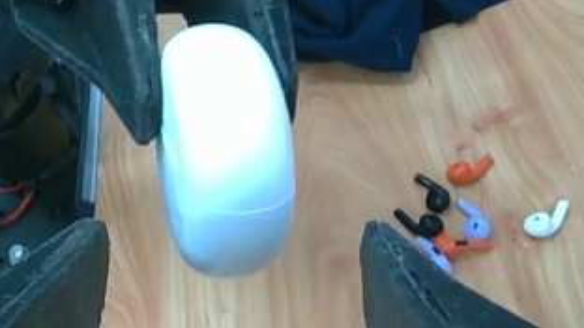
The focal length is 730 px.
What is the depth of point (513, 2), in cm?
56.1
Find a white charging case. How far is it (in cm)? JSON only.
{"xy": [225, 147], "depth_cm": 12.3}
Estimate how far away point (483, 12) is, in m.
0.561
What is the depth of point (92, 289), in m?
0.138
